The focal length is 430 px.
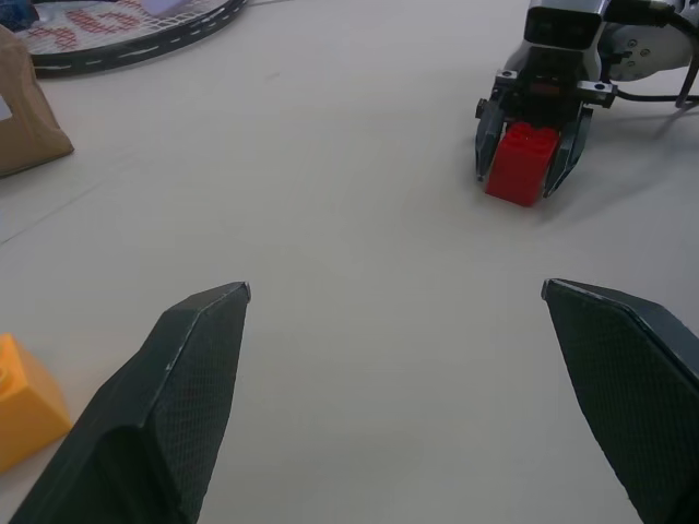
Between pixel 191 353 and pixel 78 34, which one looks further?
pixel 78 34

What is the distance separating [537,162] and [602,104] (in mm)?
63

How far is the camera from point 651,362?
67mm

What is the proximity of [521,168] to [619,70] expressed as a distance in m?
0.145

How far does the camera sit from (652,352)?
0.218ft

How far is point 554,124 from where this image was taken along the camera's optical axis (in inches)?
10.96

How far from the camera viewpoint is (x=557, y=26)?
0.249 metres

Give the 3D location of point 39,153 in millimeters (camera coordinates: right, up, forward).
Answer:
(-222, 79, 305)

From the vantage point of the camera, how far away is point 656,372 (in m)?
0.065

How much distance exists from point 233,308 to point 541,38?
26.4 centimetres

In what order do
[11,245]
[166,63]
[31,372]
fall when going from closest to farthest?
[31,372] < [11,245] < [166,63]

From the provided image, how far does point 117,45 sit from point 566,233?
1.481ft

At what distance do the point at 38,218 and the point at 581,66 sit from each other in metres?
0.354

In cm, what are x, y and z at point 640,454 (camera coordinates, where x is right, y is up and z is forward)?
(4.7, -3.1, 6.9)

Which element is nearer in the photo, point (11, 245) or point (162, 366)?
point (162, 366)

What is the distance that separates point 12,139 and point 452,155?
30.7cm

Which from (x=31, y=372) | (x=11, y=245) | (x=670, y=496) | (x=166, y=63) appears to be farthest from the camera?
(x=166, y=63)

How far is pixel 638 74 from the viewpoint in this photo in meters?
0.323

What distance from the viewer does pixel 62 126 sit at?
1.158 feet

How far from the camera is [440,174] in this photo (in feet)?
0.988

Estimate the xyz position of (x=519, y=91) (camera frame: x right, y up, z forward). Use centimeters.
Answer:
(11.2, 11.4, 28.2)

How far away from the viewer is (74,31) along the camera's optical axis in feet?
1.571

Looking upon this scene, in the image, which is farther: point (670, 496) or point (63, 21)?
point (63, 21)
